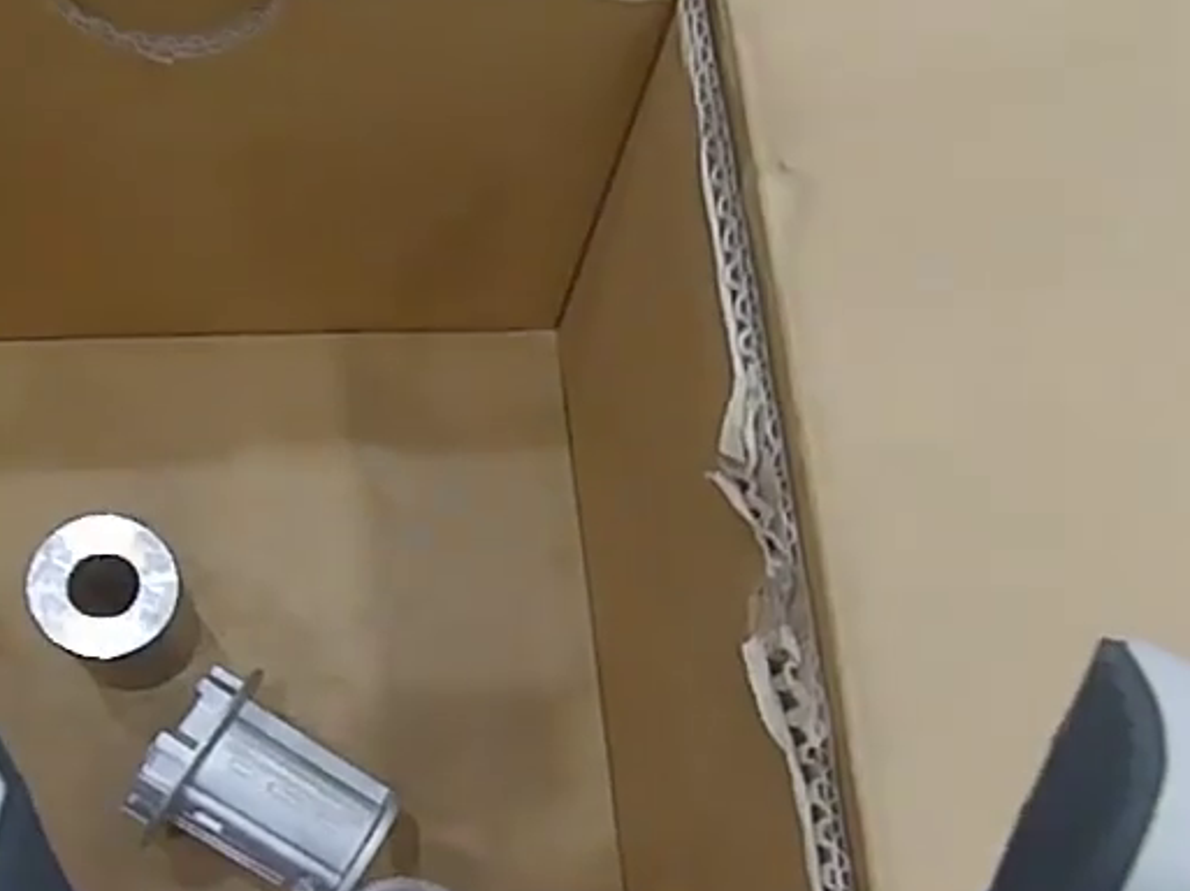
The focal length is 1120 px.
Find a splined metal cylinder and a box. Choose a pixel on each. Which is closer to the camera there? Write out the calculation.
Splined metal cylinder: pixel (98, 585), depth ≈ 29.8 cm
Box: pixel (128, 8), depth ≈ 23.7 cm
Comparison: 23.7 < 29.8
Answer: box
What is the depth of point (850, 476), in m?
0.221
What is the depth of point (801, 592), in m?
0.220
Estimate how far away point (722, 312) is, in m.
0.233
